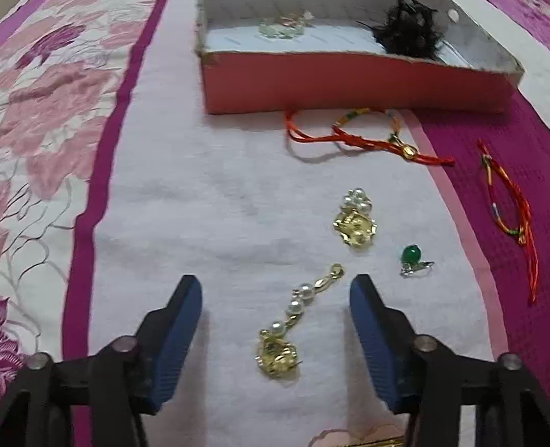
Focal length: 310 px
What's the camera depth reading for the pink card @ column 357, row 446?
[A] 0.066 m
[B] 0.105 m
[B]
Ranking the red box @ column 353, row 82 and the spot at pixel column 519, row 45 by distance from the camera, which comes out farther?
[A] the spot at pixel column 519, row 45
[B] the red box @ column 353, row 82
[A]
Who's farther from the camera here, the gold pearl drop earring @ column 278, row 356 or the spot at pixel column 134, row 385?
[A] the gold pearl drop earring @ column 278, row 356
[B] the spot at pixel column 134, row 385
[A]
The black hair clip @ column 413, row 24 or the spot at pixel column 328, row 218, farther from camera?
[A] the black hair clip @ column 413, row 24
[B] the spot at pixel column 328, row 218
[A]
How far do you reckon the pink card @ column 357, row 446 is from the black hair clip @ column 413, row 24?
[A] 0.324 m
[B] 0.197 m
[A]
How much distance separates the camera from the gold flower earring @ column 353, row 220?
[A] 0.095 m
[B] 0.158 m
[B]
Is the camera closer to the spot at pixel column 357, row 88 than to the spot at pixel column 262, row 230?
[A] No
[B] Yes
[A]
